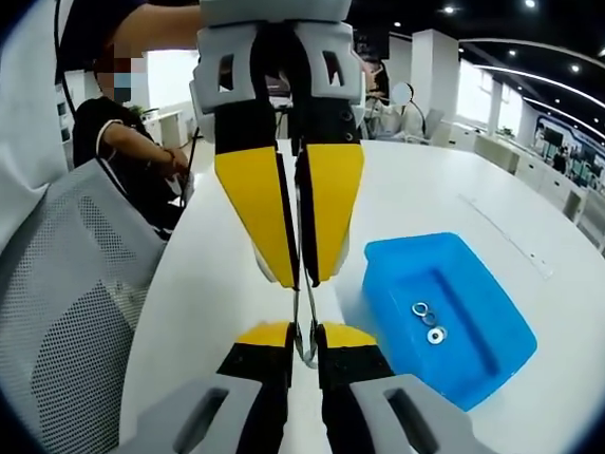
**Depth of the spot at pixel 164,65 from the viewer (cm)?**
Looks like 295.9 centimeters.

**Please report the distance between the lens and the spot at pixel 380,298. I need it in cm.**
It's roughly 17.7 centimeters from the lens.

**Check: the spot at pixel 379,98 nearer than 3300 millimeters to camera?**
Yes

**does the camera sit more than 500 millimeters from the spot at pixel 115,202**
No

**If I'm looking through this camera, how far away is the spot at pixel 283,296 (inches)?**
Depth: 8.5 inches.

